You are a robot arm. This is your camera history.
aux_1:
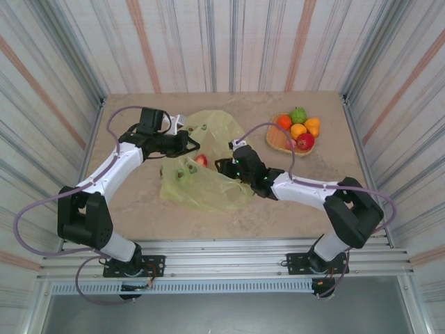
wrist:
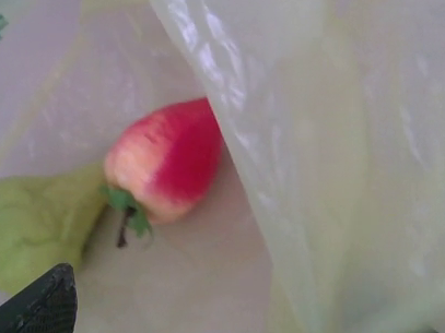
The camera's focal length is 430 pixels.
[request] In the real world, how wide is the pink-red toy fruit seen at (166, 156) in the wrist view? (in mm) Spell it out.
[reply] Fifty-seven millimetres
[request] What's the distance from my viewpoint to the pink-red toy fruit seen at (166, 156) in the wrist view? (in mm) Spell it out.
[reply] Two hundred five millimetres
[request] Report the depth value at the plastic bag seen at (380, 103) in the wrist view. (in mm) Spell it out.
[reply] Two hundred twenty-four millimetres
